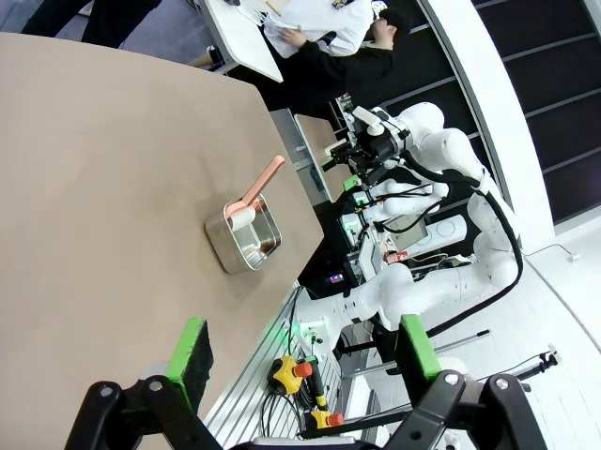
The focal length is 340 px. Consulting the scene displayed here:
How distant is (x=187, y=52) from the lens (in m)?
2.47

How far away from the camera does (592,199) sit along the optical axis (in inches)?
149.17

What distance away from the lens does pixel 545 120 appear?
366.9 cm

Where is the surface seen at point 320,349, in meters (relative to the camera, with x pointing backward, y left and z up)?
(-1.100, -0.070, -0.400)

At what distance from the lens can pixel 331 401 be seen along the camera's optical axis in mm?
1117

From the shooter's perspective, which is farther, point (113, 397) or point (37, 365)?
point (37, 365)

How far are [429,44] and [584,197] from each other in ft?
10.57

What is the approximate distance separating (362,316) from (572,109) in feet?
15.78

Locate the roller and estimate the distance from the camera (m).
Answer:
(251, 201), 0.620 m

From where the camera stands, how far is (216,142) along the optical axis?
73.0 cm

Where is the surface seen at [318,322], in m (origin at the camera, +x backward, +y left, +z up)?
(-1.063, -0.061, -0.293)

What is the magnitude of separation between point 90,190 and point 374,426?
29.77 inches

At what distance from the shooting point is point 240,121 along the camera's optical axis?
2.929 feet

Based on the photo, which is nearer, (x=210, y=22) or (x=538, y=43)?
(x=210, y=22)

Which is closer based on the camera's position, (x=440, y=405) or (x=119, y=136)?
(x=440, y=405)

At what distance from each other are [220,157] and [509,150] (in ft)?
14.58

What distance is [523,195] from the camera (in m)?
4.01

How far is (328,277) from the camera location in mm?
2964
